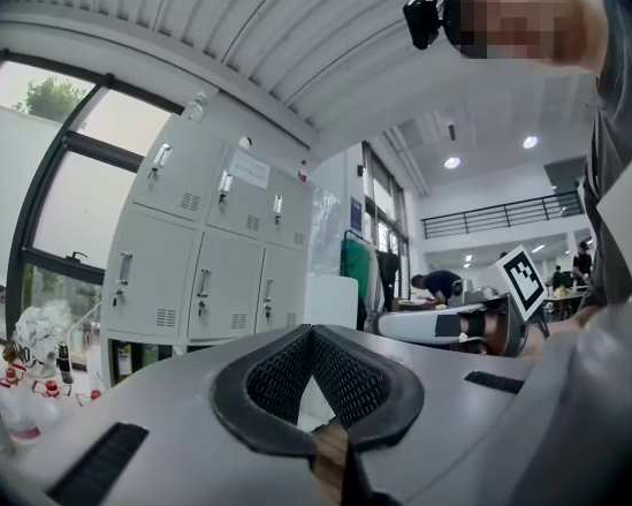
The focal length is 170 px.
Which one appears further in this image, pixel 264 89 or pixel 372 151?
pixel 372 151

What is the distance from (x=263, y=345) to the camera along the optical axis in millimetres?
87

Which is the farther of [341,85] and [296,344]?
[341,85]

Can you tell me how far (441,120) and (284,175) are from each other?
4.770 meters

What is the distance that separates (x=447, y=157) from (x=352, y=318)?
5.611 meters

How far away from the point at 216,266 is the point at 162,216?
0.946ft

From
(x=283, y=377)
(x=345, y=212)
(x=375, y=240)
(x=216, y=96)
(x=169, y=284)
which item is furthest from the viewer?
(x=375, y=240)

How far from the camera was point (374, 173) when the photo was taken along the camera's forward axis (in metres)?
4.010

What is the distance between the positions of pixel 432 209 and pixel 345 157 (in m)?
4.720

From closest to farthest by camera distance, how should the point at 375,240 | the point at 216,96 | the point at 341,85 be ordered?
the point at 216,96, the point at 341,85, the point at 375,240

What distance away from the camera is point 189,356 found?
0.062 m

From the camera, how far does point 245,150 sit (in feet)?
2.508

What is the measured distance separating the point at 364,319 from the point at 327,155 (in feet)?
5.884

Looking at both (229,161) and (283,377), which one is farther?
(229,161)

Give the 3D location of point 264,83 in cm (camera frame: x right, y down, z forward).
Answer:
(-47.1, -158.2, 116.8)

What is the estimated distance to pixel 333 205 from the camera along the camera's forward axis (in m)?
1.433

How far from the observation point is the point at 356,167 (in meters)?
2.548

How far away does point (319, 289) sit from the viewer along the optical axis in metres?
1.010

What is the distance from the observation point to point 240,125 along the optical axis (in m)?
1.211

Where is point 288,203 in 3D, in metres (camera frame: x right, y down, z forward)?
(-0.156, -0.281, 0.952)

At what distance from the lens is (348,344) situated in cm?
8.8

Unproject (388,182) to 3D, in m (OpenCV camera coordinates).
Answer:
(2.161, -2.049, 4.719)

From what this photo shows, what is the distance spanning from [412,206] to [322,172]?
4689 mm
